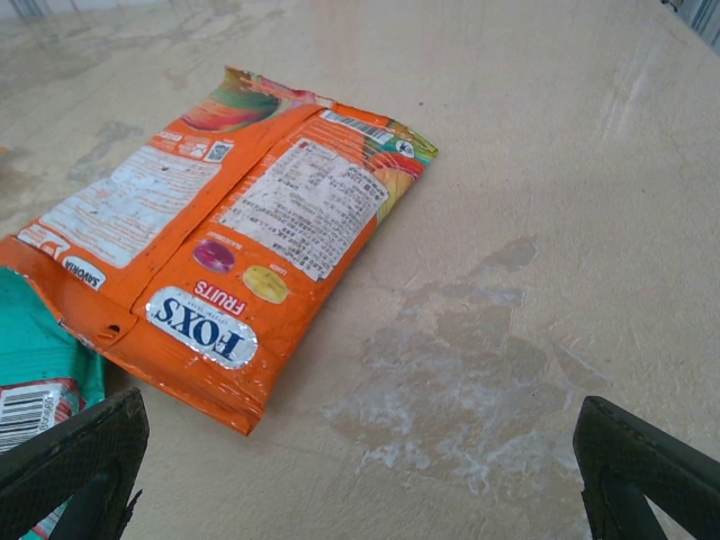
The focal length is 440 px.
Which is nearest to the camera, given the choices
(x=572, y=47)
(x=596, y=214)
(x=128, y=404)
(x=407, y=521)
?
(x=128, y=404)

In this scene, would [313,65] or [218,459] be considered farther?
[313,65]

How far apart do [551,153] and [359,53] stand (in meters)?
0.156

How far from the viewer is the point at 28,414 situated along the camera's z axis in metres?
0.143

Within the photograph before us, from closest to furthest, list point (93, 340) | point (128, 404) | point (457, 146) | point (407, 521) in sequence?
point (128, 404) < point (407, 521) < point (93, 340) < point (457, 146)

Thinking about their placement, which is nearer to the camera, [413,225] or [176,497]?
[176,497]

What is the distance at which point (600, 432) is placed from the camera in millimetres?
84

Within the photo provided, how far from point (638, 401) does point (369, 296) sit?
0.337ft

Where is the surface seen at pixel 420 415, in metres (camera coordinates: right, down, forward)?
(0.022, 0.051, 0.153)

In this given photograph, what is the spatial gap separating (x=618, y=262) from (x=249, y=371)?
0.506 feet

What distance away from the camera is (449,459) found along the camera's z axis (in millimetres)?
143

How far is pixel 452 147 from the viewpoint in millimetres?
237

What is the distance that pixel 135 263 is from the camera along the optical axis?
0.168 m

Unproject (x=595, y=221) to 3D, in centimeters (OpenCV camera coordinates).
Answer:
(10.8, -2.1, 19.9)

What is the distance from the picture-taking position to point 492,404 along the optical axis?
0.153 m

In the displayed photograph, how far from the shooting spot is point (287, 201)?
0.596 feet

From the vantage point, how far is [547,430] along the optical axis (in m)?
0.147

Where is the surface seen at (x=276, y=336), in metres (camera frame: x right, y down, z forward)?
(-0.028, 0.024, 0.155)

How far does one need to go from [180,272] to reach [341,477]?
9.2 cm

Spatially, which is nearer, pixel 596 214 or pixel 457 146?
pixel 596 214

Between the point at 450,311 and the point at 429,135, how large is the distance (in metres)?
0.114

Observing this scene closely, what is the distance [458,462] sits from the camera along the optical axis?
143 millimetres

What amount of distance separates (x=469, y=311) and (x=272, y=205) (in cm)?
9.0
